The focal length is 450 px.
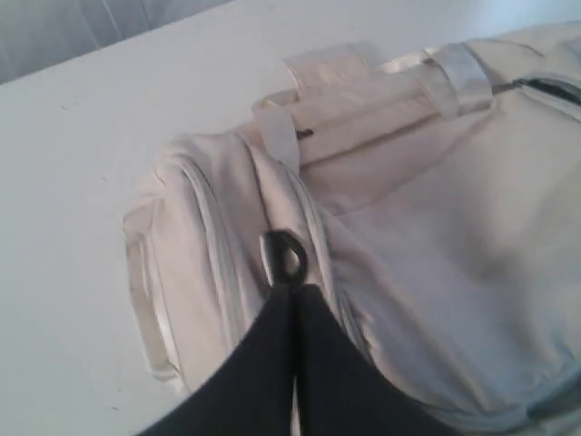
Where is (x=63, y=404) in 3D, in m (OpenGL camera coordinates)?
(-0.216, -0.197, -0.430)

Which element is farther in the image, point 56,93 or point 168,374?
point 56,93

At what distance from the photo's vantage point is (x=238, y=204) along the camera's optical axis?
0.330 meters

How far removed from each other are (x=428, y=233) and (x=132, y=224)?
306 millimetres

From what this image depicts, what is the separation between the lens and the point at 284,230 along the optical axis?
1.032 ft

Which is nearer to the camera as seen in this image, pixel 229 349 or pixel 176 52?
pixel 229 349

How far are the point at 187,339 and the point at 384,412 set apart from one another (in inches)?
14.73

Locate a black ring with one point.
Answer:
(283, 254)

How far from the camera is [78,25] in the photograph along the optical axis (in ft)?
1.887

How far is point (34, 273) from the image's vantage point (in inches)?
19.19

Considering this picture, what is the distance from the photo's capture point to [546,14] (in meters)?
0.674

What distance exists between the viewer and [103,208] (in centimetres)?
52.3

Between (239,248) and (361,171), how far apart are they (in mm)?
201

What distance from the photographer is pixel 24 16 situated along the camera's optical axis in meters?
0.528

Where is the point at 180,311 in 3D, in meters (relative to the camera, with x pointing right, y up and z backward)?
(-0.102, -0.106, -0.418)

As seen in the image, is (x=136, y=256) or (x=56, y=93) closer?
(x=136, y=256)

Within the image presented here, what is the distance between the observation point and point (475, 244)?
452 mm

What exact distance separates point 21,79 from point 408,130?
512 millimetres
